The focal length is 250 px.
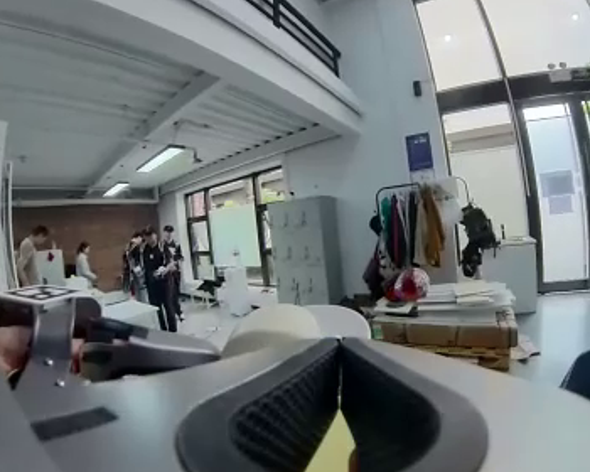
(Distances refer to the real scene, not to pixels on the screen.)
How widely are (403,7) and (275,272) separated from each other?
13.954 ft

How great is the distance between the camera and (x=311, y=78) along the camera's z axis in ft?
7.557

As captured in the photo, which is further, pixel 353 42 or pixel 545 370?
pixel 353 42

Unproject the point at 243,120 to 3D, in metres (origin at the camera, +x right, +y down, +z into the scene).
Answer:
(-0.709, -1.496, 3.185)

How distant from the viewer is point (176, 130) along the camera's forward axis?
10.268ft

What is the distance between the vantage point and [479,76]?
233.1cm

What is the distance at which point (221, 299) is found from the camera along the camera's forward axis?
4943mm

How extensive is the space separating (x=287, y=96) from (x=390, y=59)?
71.57 inches

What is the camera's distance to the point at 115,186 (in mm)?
4494

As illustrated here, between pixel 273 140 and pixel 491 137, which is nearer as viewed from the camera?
pixel 491 137

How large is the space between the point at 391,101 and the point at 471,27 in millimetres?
1618

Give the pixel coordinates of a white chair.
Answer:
(295,324)

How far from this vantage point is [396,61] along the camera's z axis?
2.735m

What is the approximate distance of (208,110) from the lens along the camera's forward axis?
276.7 cm

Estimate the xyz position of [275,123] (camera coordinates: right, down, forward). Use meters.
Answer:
(-0.302, -1.545, 3.377)

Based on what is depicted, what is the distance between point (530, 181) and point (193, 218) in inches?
248.33

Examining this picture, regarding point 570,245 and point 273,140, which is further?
point 273,140

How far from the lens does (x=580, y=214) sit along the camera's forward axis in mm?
1826
